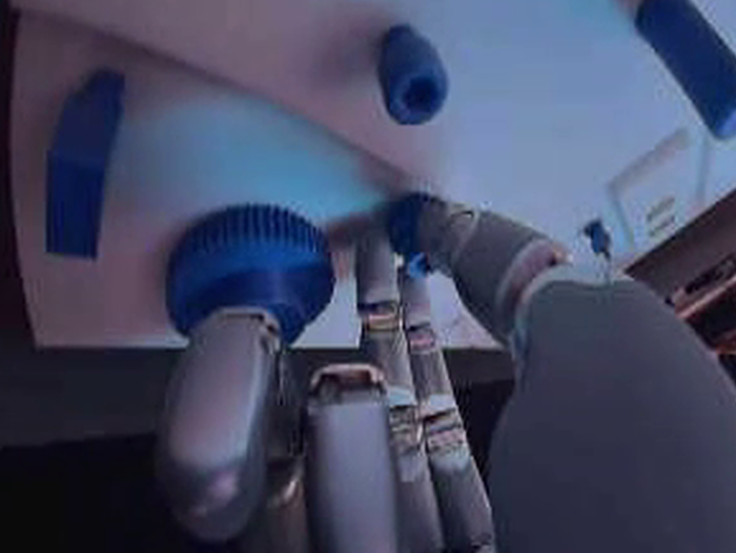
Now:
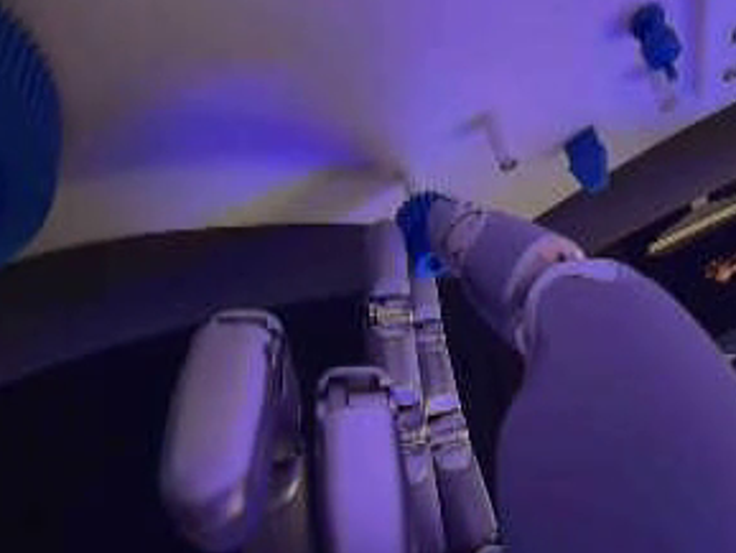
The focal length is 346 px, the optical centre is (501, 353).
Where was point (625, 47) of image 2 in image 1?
[583, 240]
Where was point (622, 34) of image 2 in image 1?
[580, 236]
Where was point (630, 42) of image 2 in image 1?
[585, 237]
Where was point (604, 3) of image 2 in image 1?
[568, 228]
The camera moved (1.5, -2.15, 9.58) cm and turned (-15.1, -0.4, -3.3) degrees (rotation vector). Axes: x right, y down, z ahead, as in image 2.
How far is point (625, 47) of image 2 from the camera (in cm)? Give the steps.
Same point in image 1: (583, 240)
Lens distortion: too large to triangulate
Depth ≈ 10.8 cm
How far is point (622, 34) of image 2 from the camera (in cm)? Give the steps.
Same point in image 1: (580, 236)
Lens distortion: too large to triangulate
Depth ≈ 10.0 cm
